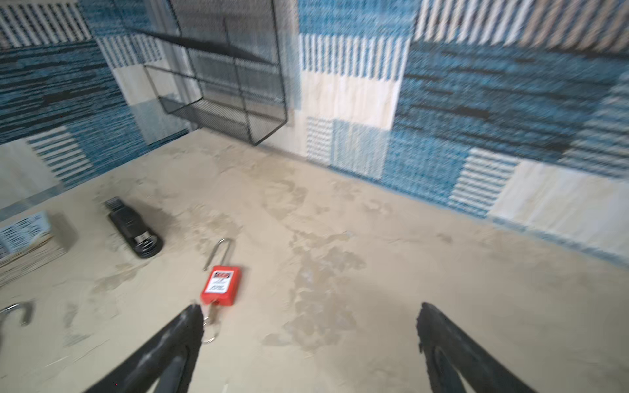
Input: Going by depth from the camera, is the spot at <517, 298> the nearer one relative to the spot at <181, 148>?
a: No b: Yes
Output: b
Input: What's the camera depth reading for the spot at <554, 196>?
a: 357 mm b: 682 mm c: 1303 mm
Output: a
Input: Need to know the nearer one: the spot at <331, 203> or the spot at <232, 318>.
a: the spot at <232, 318> b: the spot at <331, 203>
Output: a
